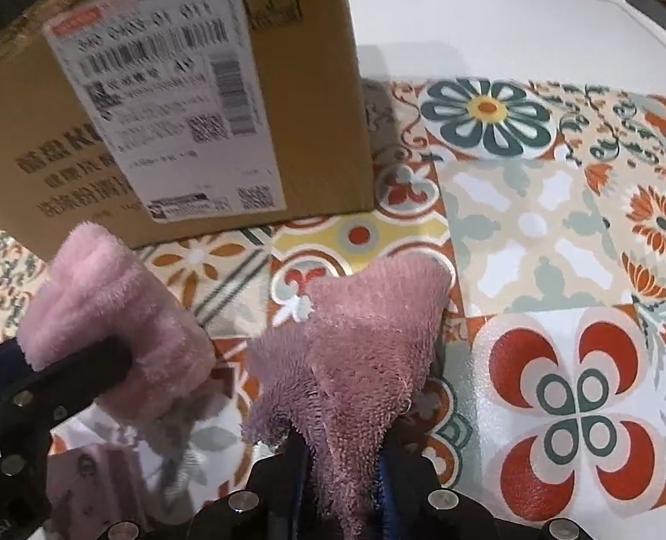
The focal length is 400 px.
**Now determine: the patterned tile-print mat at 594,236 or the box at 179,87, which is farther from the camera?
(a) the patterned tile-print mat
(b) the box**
a

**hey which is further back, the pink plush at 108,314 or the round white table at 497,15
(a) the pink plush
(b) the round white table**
b

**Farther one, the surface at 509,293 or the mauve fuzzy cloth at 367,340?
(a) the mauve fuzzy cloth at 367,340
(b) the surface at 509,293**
b

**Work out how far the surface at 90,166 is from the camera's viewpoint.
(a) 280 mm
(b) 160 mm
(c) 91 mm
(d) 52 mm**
b

